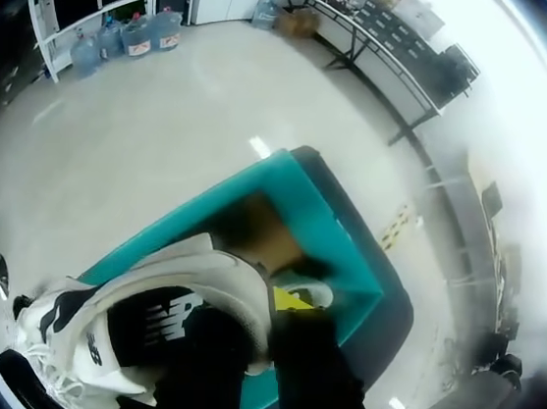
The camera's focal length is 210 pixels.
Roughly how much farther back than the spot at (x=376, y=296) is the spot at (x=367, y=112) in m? 1.7 m
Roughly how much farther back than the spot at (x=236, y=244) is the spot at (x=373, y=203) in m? 1.2 m
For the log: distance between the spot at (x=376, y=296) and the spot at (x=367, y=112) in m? 2.3 m
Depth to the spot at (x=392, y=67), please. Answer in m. 1.7 m
